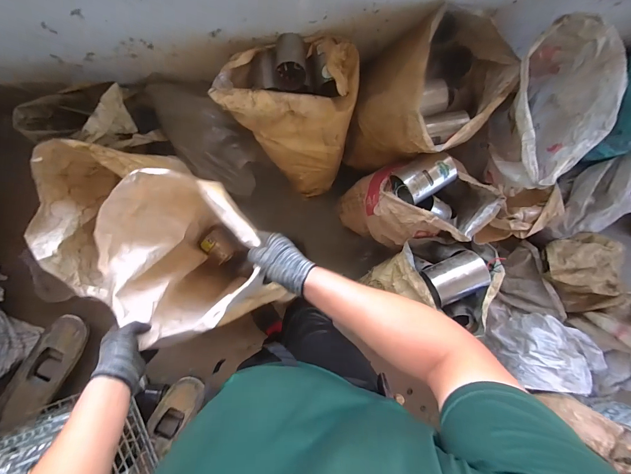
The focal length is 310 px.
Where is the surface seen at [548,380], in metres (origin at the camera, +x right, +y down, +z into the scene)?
(0.938, 0.579, 1.245)

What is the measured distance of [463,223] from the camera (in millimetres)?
1144

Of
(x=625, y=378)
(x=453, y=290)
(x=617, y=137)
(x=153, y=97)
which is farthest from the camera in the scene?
(x=625, y=378)

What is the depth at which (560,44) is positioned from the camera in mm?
882

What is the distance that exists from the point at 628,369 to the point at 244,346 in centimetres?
178.2

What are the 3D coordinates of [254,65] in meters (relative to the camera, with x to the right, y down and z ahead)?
(-0.188, -0.529, 0.953)

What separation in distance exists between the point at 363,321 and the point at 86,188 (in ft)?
2.90

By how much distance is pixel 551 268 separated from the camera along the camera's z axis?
53.12 inches

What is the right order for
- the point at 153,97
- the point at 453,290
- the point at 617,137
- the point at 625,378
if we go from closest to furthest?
the point at 453,290 → the point at 153,97 → the point at 617,137 → the point at 625,378

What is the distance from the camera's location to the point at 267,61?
0.93 metres

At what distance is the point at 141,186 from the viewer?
63.8 centimetres

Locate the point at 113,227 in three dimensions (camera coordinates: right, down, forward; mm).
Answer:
(-426, -19, 652)

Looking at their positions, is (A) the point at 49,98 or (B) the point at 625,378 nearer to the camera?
(A) the point at 49,98

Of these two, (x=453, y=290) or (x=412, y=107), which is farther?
(x=453, y=290)

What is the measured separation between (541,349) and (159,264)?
1464mm

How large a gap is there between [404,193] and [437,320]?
644 mm

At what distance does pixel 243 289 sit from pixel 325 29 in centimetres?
80.0

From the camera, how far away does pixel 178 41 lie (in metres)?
0.91

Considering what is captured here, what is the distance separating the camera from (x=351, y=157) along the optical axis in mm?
1278

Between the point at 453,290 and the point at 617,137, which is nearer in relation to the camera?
the point at 453,290

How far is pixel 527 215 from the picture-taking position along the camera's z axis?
1252 mm

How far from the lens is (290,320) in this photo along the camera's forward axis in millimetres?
986

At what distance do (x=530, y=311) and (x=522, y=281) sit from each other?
0.14m
